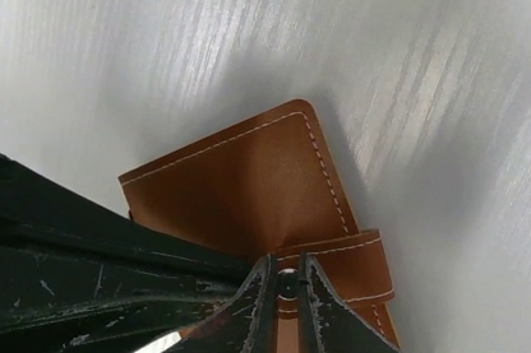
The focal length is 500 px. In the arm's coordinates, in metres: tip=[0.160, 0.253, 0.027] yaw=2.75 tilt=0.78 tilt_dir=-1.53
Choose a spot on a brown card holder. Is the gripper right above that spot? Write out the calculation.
Brown card holder: pixel (253, 191)
Spot straight below the gripper: (312, 250)
Offset right in the picture ≈ -0.017 m
Offset up in the picture ≈ 0.020 m
Picture right, in the arm's axes = (cos(yaw), sin(yaw)) = (cos(2.75), sin(2.75)) = (-0.924, 0.382)
Picture up, in the arm's axes = (-sin(yaw), cos(yaw)) = (-0.382, -0.924)
Move = offset right * picture right + offset up * picture up = -0.017 * (-0.924, 0.382) + 0.020 * (-0.382, -0.924) = (0.008, -0.025) m
Goal = tip + move = (0.160, 0.253) + (0.008, -0.025) = (0.168, 0.228) m
Distance to move = sqrt(0.008^2 + (-0.025)^2) = 0.026 m
Lined up (within 0.02 m)? 0.026 >= 0.02, so no
